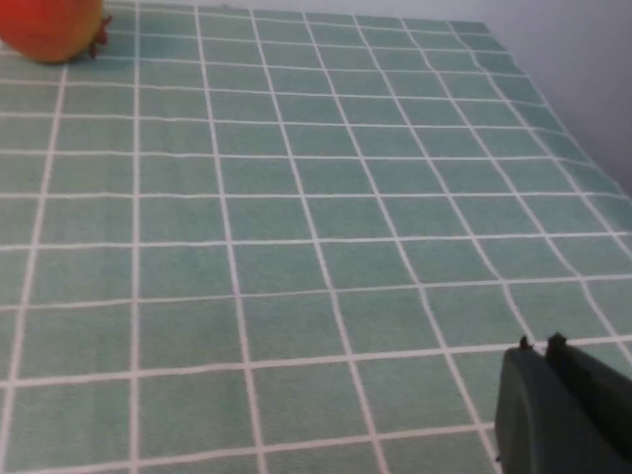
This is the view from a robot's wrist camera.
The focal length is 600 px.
For this image, is the spot at pixel (68, 334) less than 10 centimetres away from the camera? (yes/no) no
Tell me the depth offset from the spot at pixel (122, 305) to the spot at pixel (483, 149). approximately 15.0 centimetres
Checking: how far is the spot at pixel (183, 326) from the spot at pixel (264, 228)? approximately 8.1 centimetres
Compute the depth of the spot at pixel (177, 370) in camera coordinates. approximately 25.6 centimetres
Quick check: how far is the spot at pixel (483, 149) from the spot at pixel (177, 370)? approximately 27.5 centimetres
Which object, the spot at pixel (183, 326) or the spot at pixel (264, 228), has more distance to the camera? the spot at pixel (264, 228)
